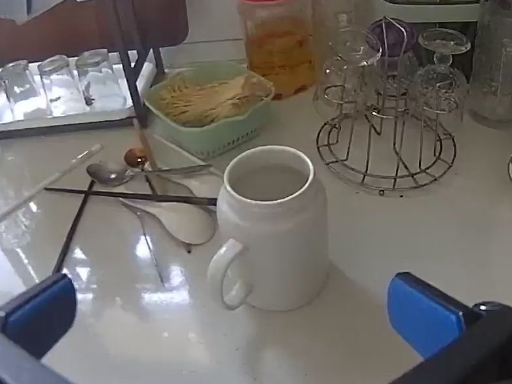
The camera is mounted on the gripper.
In the real world, the longest dimension of the empty white mug is about 14.5 centimetres.
The empty white mug measures 8.9 centimetres across.
The range from the camera to the empty white mug is 35.7 centimetres.
